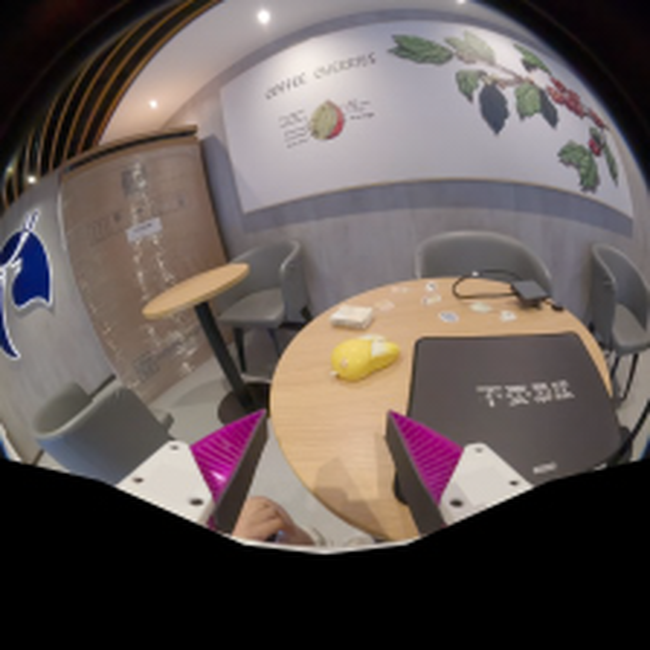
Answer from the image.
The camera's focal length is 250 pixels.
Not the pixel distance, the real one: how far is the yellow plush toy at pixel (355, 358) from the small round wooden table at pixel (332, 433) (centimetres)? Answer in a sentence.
In the real scene, the yellow plush toy at pixel (355, 358) and the small round wooden table at pixel (332, 433) are separated by 10.1 centimeters, point to point.
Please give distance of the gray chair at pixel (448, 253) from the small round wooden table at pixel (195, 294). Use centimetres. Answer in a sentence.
The Euclidean distance from the gray chair at pixel (448, 253) to the small round wooden table at pixel (195, 294) measures 109.7 centimeters.
